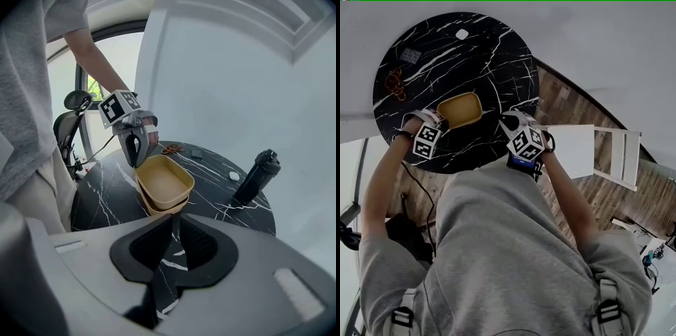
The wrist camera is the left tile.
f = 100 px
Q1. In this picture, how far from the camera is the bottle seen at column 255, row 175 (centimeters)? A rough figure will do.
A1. approx. 25 centimeters

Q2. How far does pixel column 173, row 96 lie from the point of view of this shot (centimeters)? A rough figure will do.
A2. approx. 55 centimeters

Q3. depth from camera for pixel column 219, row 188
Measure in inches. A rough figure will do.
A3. approx. 14 inches

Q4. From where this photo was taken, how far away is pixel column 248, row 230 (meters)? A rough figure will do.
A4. approx. 0.06 meters

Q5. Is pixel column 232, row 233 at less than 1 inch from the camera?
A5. no

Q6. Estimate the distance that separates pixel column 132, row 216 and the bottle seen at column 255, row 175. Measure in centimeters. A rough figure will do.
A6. approx. 39 centimeters

